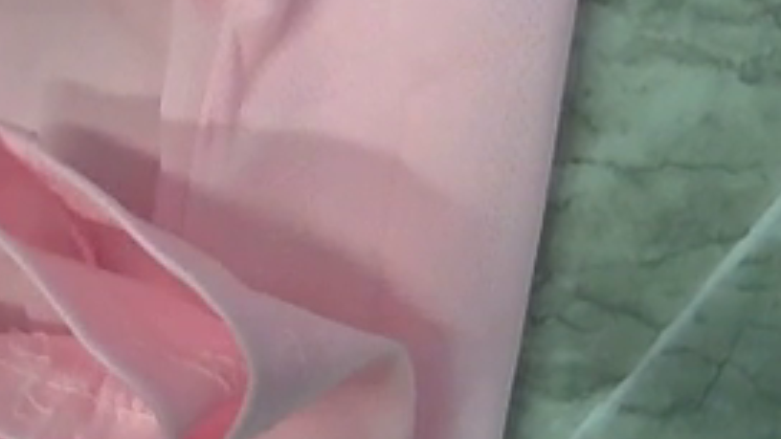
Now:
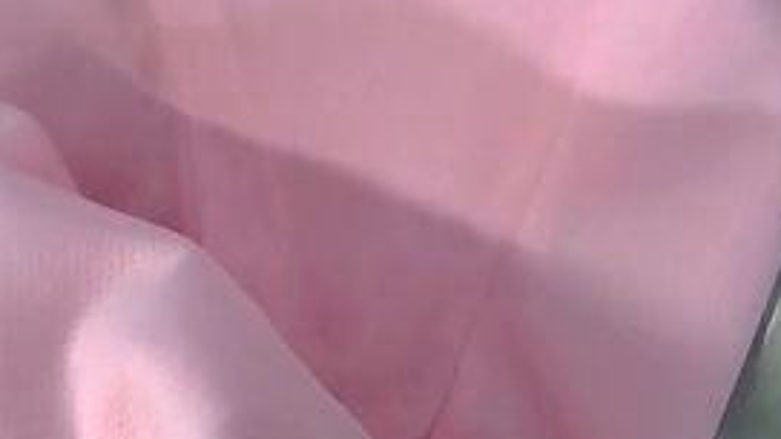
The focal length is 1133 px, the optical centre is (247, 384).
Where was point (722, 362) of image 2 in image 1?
[517, 251]
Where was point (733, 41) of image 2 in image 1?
out of view
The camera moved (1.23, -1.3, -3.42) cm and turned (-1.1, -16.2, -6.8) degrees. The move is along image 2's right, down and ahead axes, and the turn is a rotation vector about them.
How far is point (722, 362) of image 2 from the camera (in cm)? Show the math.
Same point in image 1: (517, 251)
Lens distortion: small
With the camera's turn undone = (517, 251) rotated by (1.1, 16.2, 6.8) degrees = (909, 269)
Parallax in x = 909 - 722 = 187 px
Pixels from centre = 909 - 247 = 662 px
Depth = (focal length * move right - pixels from centre * move ahead) / parallax = (1133 * 1.23 - 662 * (-3.42)) / 187 = (1393.59 - (-2264.04)) / 187 = 3657.63 / 187 = 19.6 cm
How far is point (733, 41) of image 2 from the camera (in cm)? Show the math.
Same point in image 1: out of view, so can't triangulate
Estimated depth ≈ 17.8 cm
